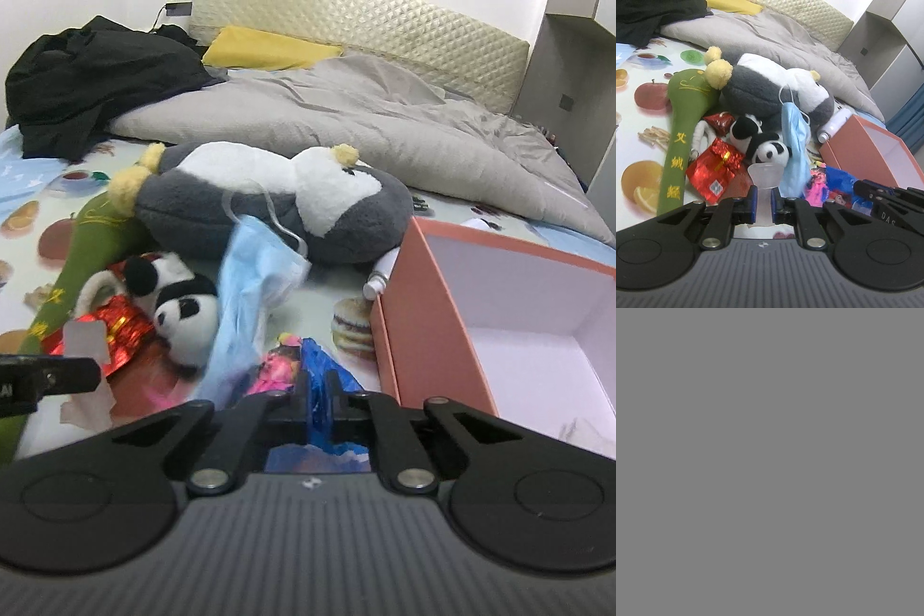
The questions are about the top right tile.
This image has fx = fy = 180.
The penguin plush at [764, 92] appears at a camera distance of 28.2 cm.
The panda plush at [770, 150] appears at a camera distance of 24.0 cm.
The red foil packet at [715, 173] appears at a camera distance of 22.5 cm.
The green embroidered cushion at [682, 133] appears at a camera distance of 21.6 cm.
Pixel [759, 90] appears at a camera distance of 27.6 cm.
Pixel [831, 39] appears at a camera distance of 159.8 cm.
